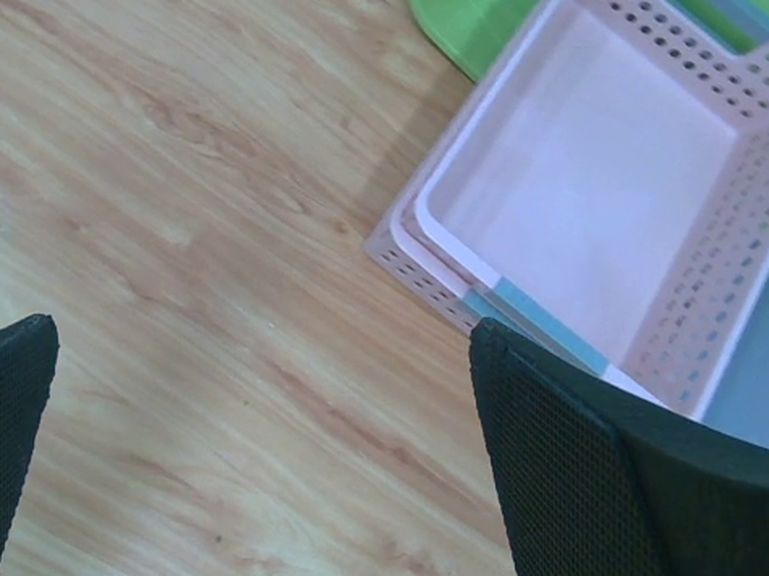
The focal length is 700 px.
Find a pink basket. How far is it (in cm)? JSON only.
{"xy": [593, 212], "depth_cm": 51.3}
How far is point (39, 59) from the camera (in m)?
0.469
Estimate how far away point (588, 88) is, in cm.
53.6
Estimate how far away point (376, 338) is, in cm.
48.2
